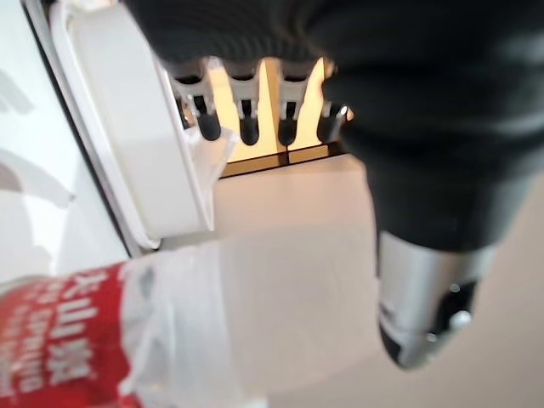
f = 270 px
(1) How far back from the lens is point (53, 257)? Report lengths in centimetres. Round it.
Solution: Estimated at 20cm.
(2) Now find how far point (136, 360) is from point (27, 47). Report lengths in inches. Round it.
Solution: That's roughly 10in.
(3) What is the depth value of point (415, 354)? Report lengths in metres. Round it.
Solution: Its depth is about 0.08m.
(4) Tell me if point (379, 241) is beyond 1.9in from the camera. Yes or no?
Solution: yes
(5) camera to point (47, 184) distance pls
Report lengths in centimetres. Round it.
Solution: Maybe 20cm.
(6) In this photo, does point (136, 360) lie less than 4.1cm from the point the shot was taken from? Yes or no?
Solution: no
